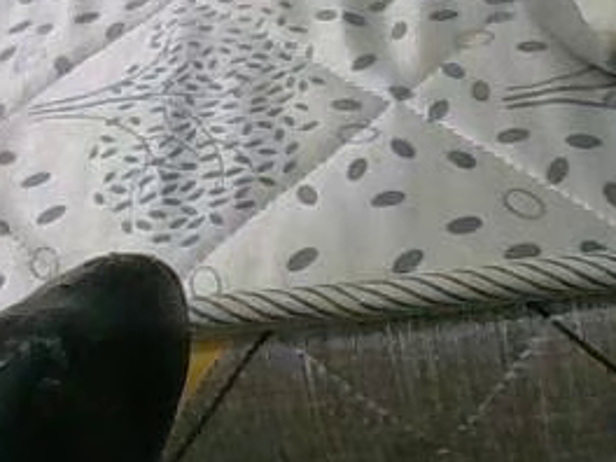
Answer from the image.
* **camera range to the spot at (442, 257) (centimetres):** 23.3
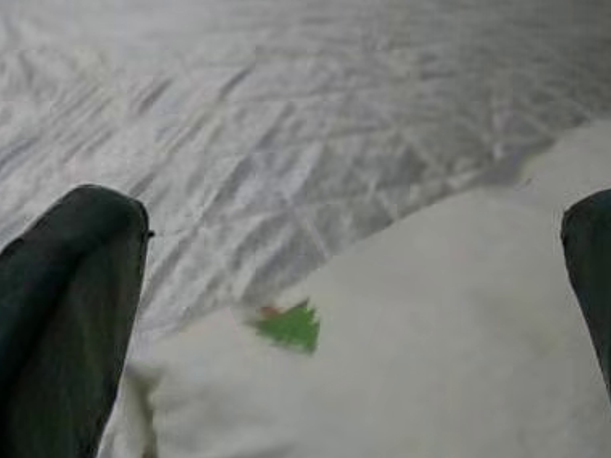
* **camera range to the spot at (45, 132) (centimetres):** 68.5
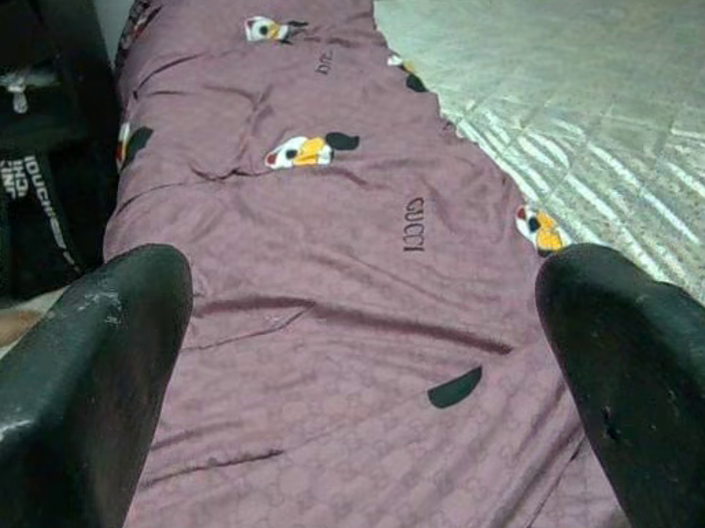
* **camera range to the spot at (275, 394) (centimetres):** 45.1
